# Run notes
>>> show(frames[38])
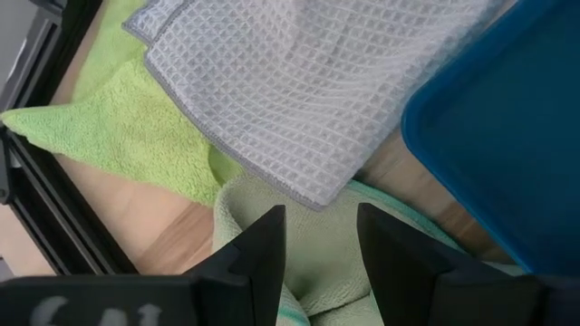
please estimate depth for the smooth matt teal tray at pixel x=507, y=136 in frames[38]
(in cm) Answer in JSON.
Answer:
{"answer_cm": 17.1}
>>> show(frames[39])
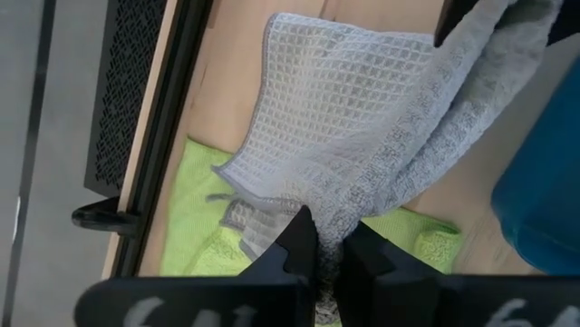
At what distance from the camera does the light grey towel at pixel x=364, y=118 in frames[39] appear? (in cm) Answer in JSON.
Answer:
{"answer_cm": 19.3}
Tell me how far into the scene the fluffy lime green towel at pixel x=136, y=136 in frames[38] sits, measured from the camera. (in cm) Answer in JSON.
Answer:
{"answer_cm": 25.7}
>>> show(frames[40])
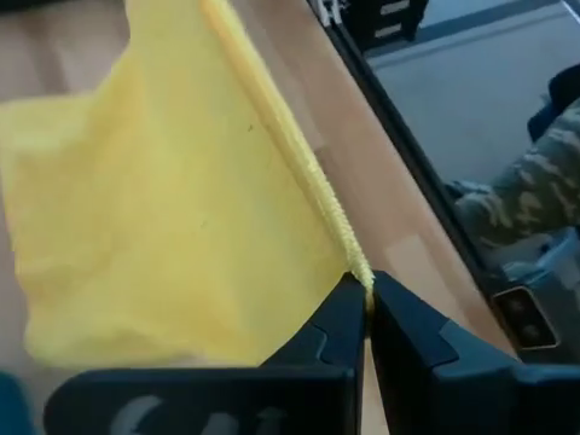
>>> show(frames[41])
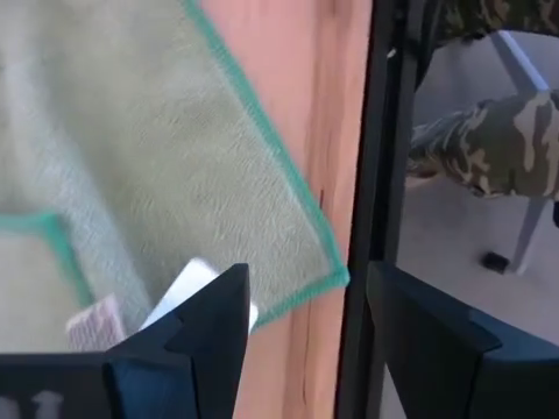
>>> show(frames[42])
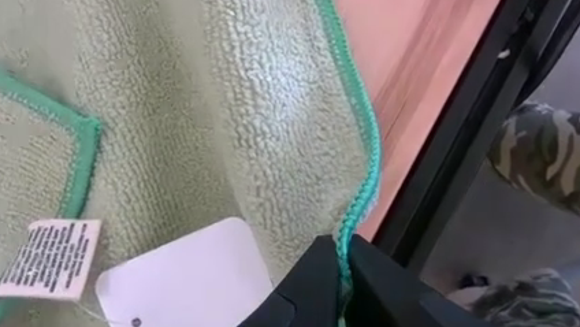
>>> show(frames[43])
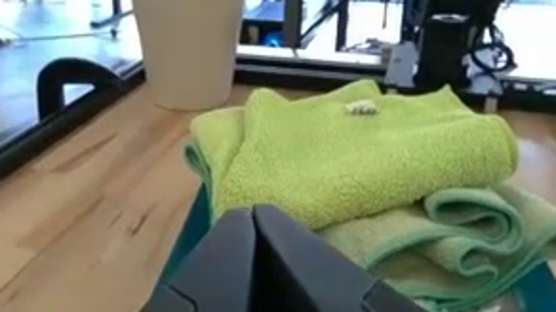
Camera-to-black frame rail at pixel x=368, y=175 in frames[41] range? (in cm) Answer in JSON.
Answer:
{"answer_cm": 16.5}
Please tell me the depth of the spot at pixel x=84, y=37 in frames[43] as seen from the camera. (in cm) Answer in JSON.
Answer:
{"answer_cm": 405.0}
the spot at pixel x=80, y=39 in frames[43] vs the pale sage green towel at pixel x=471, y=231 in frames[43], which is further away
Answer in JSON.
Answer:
{"answer": "spot at pixel x=80, y=39 in frames[43]"}
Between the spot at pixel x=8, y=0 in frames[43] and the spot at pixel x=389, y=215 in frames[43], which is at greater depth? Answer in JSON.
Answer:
{"answer": "spot at pixel x=8, y=0 in frames[43]"}
